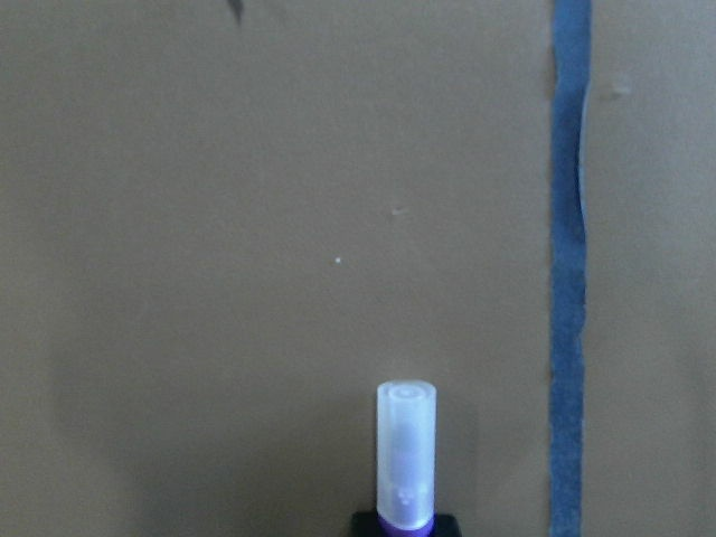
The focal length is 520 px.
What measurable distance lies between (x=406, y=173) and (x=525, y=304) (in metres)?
0.05

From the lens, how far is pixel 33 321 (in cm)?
13.8

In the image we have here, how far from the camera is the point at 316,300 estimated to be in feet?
0.46

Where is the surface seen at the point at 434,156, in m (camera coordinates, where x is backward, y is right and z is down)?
(-0.135, 0.020, -0.029)

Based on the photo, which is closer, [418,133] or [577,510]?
[418,133]

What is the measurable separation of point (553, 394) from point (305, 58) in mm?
113

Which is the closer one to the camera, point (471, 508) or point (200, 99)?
point (200, 99)

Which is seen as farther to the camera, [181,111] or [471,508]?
[471,508]

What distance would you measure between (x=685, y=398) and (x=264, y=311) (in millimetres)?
123

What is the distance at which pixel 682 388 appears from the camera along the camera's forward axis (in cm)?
14.9

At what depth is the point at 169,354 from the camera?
141 mm

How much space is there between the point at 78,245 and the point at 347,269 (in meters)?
0.07

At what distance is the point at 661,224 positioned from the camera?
0.460 ft

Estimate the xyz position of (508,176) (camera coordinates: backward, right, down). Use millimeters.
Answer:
(-136, 39, -24)

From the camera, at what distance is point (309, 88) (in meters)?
0.13

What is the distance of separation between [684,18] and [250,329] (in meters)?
0.14

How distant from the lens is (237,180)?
134 millimetres

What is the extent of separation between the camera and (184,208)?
13.5 cm

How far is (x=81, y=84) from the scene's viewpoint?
0.422 ft

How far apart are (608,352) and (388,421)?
0.07m

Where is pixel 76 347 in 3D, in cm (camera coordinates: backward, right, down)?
(-14.0, -7.6, 2.2)
